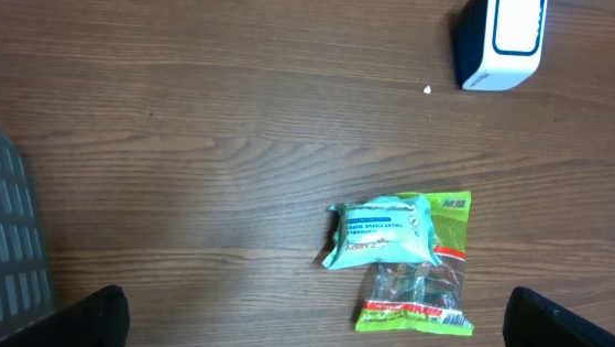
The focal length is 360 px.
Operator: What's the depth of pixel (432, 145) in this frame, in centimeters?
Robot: 47.3 cm.
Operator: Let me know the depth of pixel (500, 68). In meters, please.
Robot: 0.446 m.
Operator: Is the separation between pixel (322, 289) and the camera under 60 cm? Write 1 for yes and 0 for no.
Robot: 1
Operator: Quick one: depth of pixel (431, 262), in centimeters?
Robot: 39.3 cm.
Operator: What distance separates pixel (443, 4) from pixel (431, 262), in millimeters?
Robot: 367 mm.
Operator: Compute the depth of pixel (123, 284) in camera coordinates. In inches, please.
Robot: 14.4 in.
